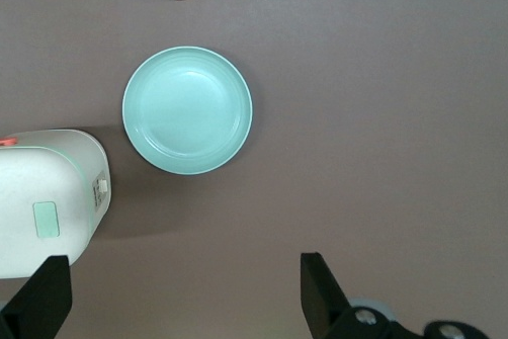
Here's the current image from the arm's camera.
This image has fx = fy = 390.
Find the depth of the cooker at 18,200. Give it in centimeters.
approx. 45 cm
How far across, left or right, is the cooker at 18,200 from the jaws in centimeters?
left by 22 cm
